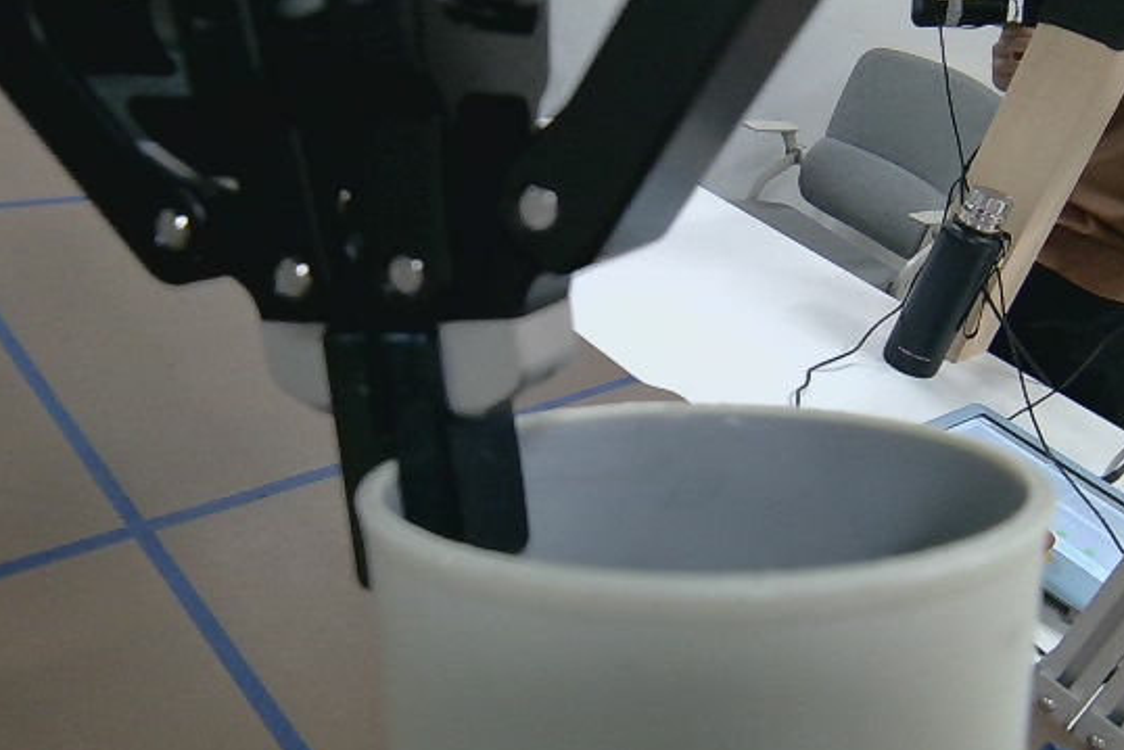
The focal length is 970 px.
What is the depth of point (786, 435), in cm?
16.9
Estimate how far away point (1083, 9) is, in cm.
103.8
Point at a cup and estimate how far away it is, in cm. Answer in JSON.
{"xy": [734, 700], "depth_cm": 10.5}
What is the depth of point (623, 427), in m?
0.173
